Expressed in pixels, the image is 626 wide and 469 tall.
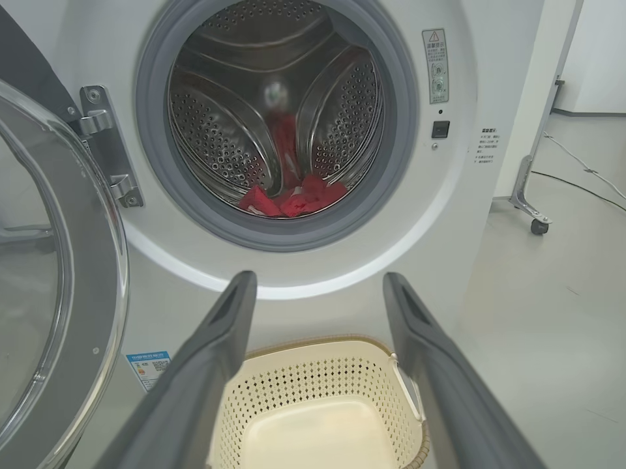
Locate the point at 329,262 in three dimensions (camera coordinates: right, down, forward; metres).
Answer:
(0.024, 0.041, 0.465)

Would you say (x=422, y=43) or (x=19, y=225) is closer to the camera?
(x=19, y=225)

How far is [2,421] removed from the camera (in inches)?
8.74

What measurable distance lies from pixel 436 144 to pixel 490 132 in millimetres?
63

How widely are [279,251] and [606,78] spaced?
306.3cm

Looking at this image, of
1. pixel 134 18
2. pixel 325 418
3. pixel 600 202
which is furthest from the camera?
pixel 600 202

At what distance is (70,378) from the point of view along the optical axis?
270mm

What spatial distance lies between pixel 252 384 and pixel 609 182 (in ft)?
5.743

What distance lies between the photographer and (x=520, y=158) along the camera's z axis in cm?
104.7

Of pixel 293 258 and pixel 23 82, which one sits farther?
pixel 293 258

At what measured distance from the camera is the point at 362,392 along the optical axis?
524 millimetres

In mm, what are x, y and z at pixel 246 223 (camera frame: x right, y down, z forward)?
(-89, -14, 436)

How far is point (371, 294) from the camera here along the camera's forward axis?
483mm

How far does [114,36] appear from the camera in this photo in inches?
11.61

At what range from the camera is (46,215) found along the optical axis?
0.242 metres

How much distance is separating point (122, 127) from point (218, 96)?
1.166ft

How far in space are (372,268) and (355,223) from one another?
0.078 m

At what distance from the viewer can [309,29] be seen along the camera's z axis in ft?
1.754

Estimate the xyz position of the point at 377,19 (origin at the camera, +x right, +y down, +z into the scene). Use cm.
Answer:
(6.4, -21.6, 31.1)

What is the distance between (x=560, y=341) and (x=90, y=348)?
81.1 cm

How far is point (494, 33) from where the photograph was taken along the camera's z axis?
31.5 centimetres

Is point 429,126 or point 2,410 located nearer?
point 2,410

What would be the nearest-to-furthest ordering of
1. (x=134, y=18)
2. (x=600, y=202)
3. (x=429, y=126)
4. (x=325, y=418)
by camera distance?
(x=134, y=18) < (x=429, y=126) < (x=325, y=418) < (x=600, y=202)
